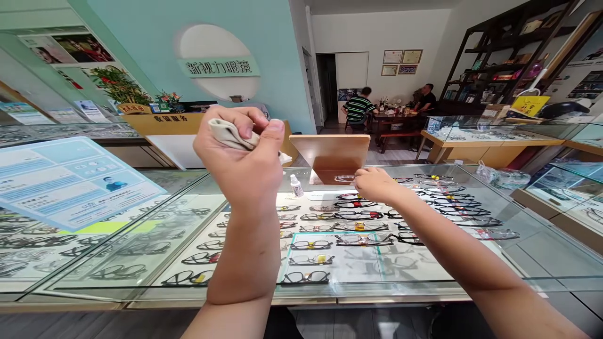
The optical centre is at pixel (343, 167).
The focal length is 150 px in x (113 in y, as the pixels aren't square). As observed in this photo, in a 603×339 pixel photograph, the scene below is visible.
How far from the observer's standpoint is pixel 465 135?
5.373 ft

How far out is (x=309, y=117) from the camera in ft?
8.833

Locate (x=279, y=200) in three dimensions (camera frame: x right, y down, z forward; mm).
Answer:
(-326, 223, 768)

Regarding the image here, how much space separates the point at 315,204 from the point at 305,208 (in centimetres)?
5.7

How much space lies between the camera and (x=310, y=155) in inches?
109.57

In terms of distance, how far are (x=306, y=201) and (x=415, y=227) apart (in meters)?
0.590

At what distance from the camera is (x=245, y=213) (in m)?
0.152

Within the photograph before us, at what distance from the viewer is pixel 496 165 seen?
178.5cm

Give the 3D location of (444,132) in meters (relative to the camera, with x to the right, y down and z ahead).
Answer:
(1.148, -0.533, 1.696)

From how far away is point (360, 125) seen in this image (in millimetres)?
2839

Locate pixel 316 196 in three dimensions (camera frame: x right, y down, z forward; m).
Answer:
(-0.137, 0.195, 0.778)

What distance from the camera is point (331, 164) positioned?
0.561 m

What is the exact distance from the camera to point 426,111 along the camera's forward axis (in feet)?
9.941

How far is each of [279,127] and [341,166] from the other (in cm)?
40.4

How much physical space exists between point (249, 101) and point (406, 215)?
3250mm

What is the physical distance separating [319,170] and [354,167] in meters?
0.132

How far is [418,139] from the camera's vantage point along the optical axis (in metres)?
2.439
